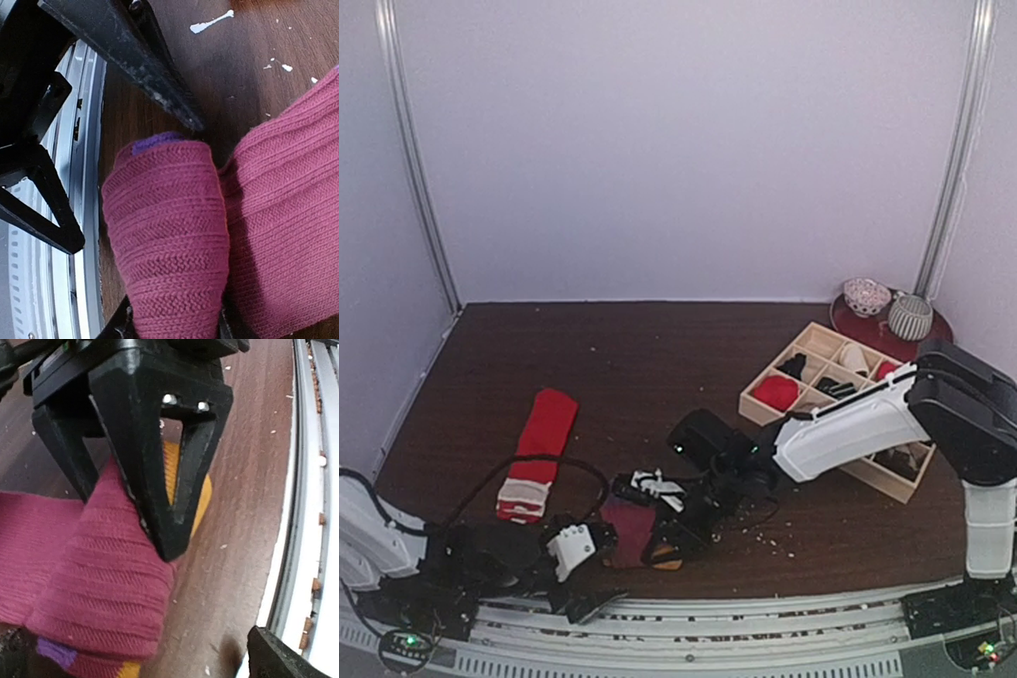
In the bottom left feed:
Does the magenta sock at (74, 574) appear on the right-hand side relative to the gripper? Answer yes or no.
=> No.
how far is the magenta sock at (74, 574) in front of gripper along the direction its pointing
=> Approximately 1 cm.
